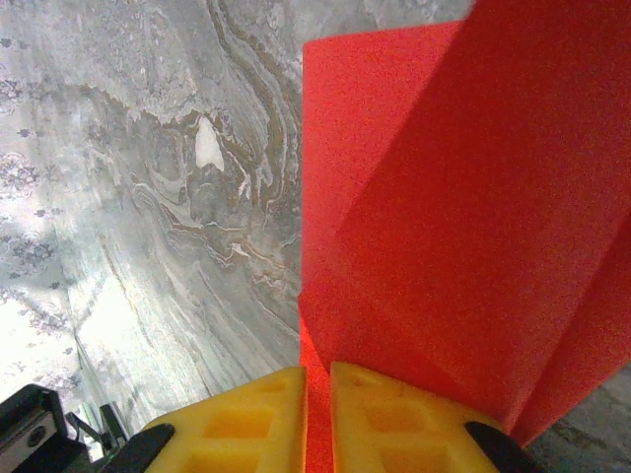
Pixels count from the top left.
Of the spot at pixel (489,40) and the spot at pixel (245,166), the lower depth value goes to the spot at pixel (489,40).
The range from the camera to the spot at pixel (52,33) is 30.5 centimeters.
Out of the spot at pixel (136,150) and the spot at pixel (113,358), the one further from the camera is the spot at pixel (113,358).
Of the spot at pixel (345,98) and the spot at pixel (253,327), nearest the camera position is the spot at pixel (345,98).
